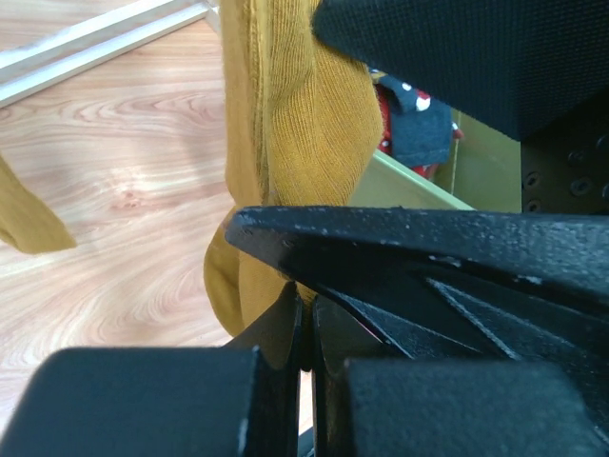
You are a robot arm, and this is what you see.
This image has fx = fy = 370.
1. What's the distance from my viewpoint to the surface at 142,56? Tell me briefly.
412 mm.
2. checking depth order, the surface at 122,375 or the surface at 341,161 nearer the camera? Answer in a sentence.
The surface at 122,375 is in front.
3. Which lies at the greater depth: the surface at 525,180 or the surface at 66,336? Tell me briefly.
The surface at 66,336, by depth.
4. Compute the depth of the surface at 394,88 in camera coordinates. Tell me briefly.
Roughly 406 mm.
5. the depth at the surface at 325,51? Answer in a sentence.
That's 107 mm.
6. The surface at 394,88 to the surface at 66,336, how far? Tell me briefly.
Straight line: 394 mm.
